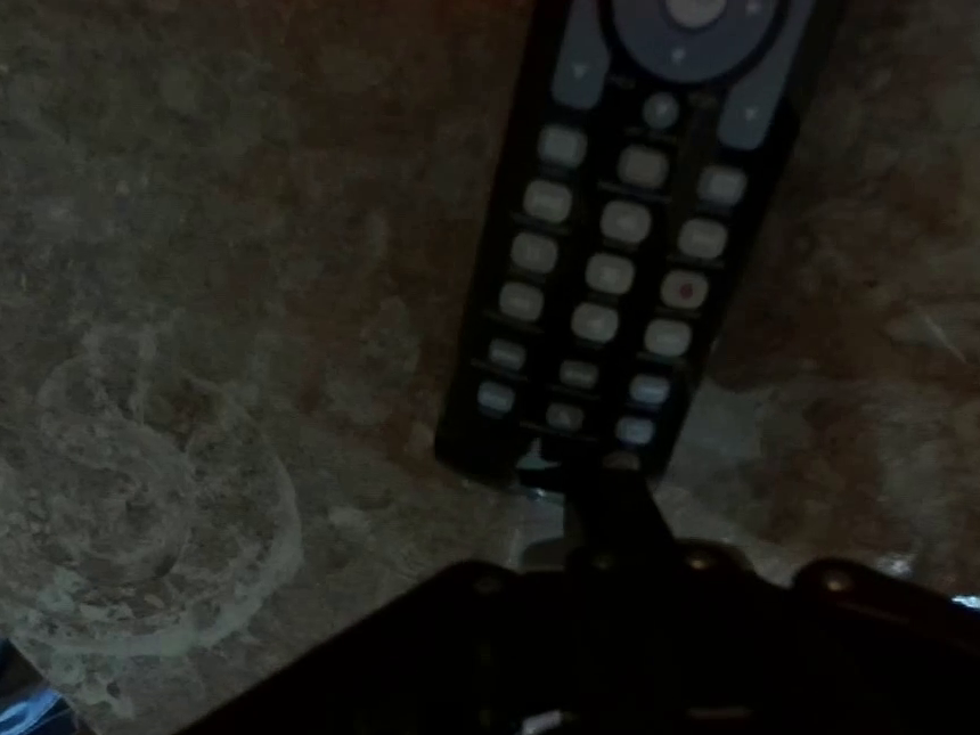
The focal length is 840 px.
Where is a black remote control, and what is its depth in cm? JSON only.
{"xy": [663, 81], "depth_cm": 13.1}
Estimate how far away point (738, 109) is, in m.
0.131
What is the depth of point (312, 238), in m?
0.186
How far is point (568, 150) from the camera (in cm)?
13.9
